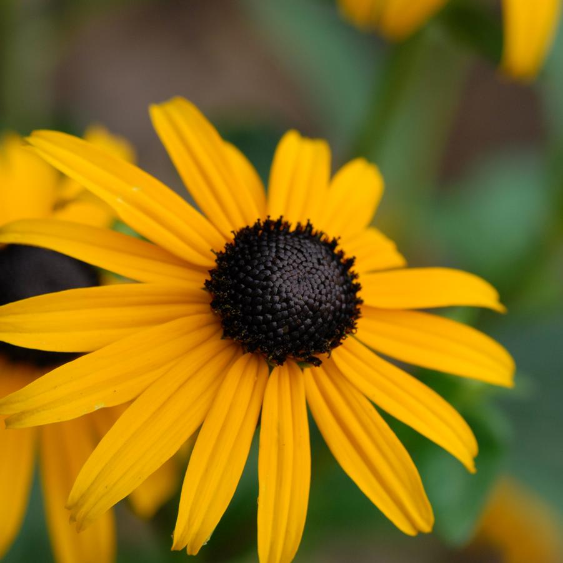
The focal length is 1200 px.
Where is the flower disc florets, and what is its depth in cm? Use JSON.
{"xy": [285, 291], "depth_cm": 12.9}
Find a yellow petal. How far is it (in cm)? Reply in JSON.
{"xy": [133, 197], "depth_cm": 12.9}
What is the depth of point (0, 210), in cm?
14.9
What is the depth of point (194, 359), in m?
0.126
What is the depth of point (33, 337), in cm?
12.0
